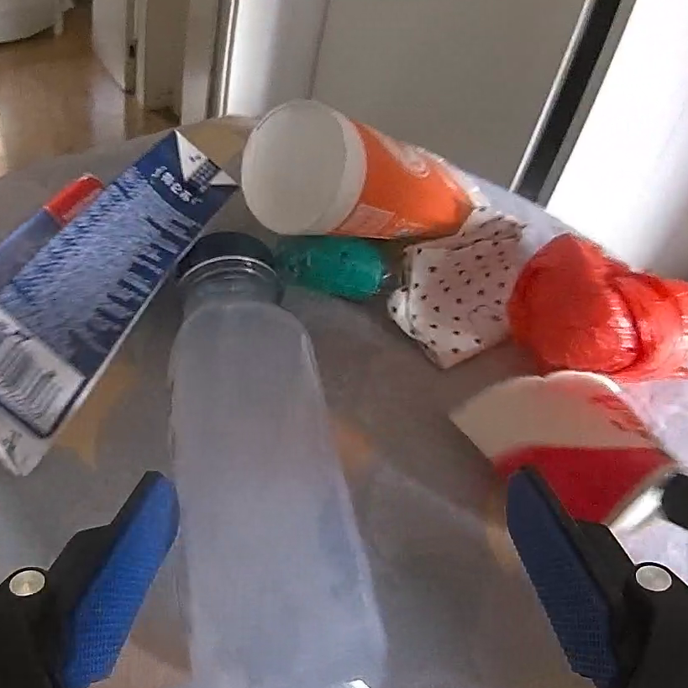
If you faced the camera, which of your ears, left or right, would be nearer to the red plastic bag at (x=580, y=307)?
Left.
If the image were rotated by four quarter turns, would the red plastic bag at (x=580, y=307) sit on the right or left?
Right.
